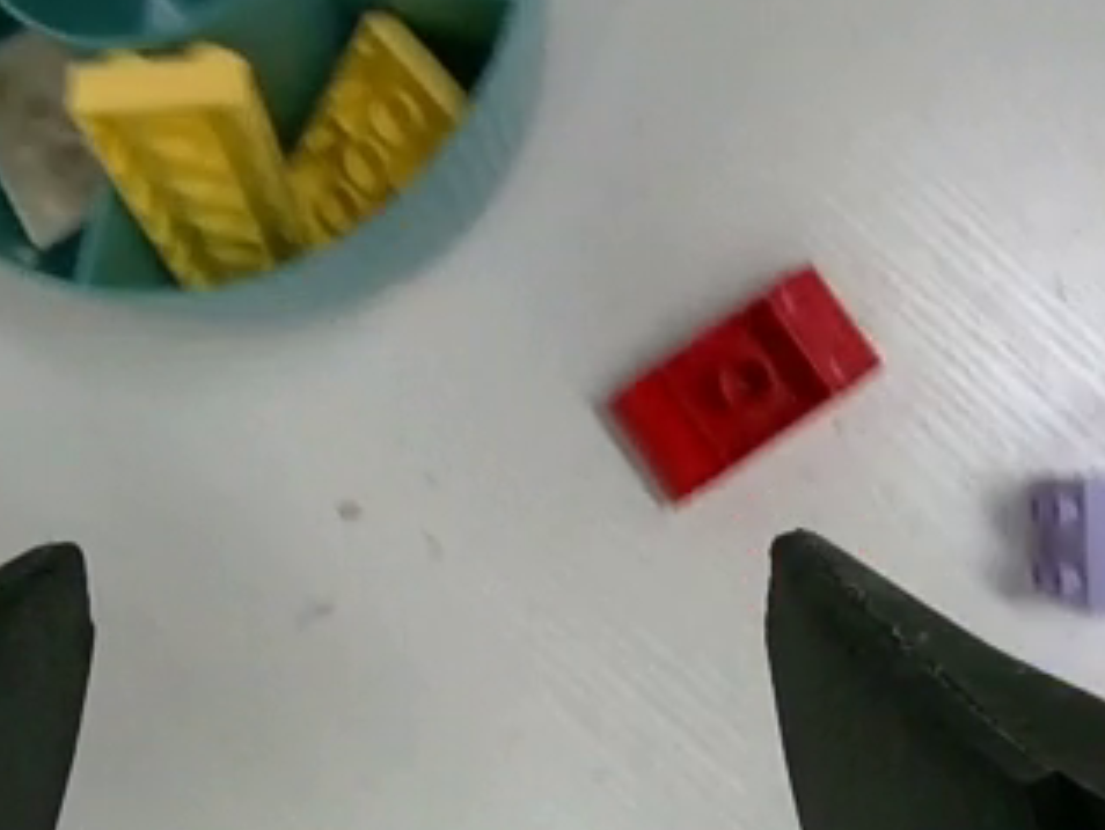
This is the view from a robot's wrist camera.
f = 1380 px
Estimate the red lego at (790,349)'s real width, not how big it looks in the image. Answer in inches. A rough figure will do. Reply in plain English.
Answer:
Best guess: 1 in.
